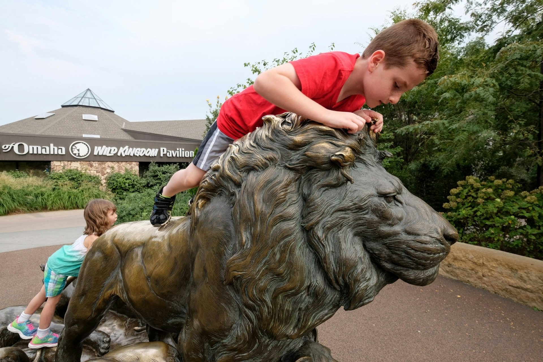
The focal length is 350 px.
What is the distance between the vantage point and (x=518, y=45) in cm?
502

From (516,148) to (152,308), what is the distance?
6773 mm

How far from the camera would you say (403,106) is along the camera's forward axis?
10953 mm

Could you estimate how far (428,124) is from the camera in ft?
20.2

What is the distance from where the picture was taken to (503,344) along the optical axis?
11.4 ft

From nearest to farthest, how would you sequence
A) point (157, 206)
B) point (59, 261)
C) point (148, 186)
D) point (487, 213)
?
point (157, 206) → point (59, 261) → point (487, 213) → point (148, 186)

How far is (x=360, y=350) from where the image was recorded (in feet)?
11.1

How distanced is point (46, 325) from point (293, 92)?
8.24 feet

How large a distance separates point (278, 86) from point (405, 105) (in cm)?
1067

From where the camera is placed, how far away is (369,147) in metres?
1.30

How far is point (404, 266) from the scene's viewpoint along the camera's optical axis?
1.18 meters

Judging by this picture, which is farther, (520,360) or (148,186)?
(148,186)

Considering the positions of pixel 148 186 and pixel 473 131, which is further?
pixel 148 186

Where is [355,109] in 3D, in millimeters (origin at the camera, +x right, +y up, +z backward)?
(372, 317, -1558)

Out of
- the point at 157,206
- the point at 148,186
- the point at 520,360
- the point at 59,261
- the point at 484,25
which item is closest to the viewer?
the point at 157,206

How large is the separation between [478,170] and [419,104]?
3321 mm

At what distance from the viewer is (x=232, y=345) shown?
4.17 ft

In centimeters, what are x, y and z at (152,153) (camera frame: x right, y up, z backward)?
(-550, 128, -1628)

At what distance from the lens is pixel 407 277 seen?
118cm

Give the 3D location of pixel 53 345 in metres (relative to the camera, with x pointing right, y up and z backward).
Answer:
(-1.56, -1.17, -2.52)

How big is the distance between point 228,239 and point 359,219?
0.45m

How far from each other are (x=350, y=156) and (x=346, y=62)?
1.33 ft

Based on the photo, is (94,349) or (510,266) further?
(510,266)
